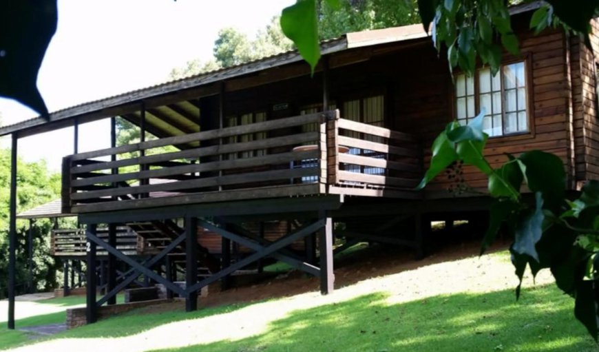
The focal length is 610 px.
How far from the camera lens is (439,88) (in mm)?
12266

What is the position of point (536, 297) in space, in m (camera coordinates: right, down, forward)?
(2.86, 1.46, 7.43)

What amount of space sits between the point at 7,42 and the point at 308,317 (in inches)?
341

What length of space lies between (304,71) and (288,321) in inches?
189

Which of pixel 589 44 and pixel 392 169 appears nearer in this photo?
pixel 589 44

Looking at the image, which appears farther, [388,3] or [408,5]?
[388,3]

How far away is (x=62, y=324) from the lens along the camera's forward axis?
15797 millimetres

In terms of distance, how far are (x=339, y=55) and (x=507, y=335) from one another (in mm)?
6048

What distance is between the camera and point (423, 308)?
26.3 ft

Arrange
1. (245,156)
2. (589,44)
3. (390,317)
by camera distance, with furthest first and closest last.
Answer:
(245,156), (390,317), (589,44)

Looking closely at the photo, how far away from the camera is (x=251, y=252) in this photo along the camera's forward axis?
58.6 feet

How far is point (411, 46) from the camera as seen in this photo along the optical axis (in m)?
12.4

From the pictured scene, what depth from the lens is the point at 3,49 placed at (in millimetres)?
486

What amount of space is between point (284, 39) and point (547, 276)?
41401mm

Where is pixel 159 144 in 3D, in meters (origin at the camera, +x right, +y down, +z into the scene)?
(-2.80, -0.63, 12.28)

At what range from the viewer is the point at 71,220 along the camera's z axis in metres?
37.1

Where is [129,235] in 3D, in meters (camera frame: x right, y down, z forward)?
(-6.69, 2.36, 24.22)

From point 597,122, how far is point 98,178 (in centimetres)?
1029

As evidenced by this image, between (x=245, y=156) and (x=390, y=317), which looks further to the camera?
(x=245, y=156)

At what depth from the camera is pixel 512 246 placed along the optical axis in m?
0.91

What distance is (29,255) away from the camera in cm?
3244

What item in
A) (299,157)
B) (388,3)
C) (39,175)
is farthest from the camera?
(39,175)

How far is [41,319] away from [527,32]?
15295 mm
